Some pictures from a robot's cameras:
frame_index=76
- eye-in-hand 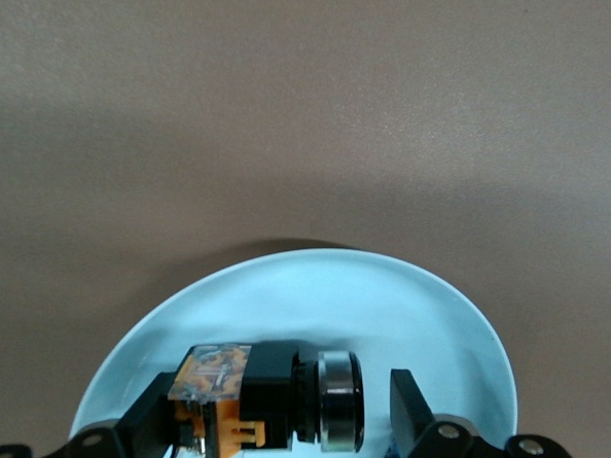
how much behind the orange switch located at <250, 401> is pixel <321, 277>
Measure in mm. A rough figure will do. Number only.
31
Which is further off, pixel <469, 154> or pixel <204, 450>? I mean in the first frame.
pixel <469, 154>
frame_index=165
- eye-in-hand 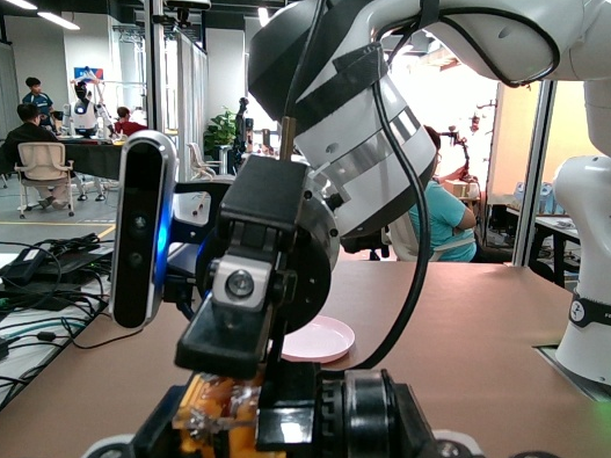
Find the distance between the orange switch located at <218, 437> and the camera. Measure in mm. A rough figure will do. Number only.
119
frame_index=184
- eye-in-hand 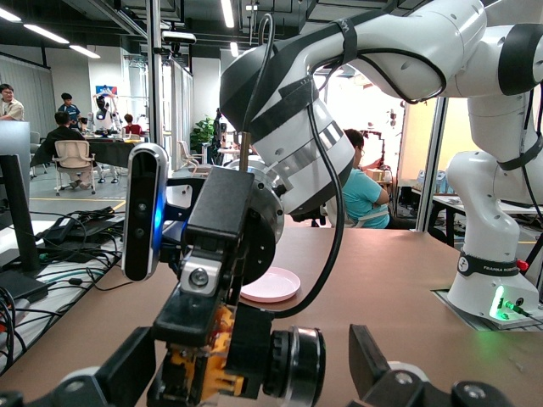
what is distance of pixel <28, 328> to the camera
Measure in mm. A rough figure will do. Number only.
681
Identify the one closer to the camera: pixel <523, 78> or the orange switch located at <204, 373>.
orange switch located at <204, 373>
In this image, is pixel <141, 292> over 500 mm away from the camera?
Yes.
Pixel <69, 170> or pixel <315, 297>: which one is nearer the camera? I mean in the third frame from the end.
pixel <69, 170>
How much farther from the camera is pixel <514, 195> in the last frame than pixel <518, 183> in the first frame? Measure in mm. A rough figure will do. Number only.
541
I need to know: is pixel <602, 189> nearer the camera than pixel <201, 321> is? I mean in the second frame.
No.
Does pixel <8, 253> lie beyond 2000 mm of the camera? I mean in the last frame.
No.
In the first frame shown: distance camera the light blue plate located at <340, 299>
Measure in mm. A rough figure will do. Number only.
166
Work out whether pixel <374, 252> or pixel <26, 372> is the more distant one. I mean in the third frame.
pixel <374, 252>
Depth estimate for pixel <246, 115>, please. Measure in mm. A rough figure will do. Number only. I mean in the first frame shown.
148
